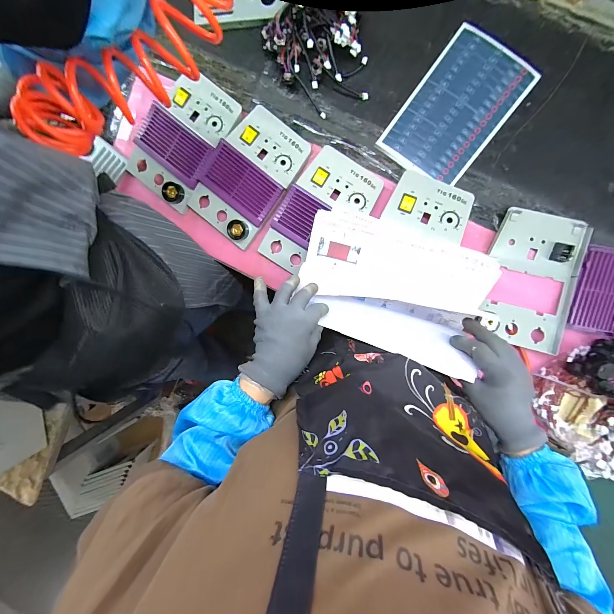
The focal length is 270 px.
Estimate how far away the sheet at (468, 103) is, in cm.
49.3
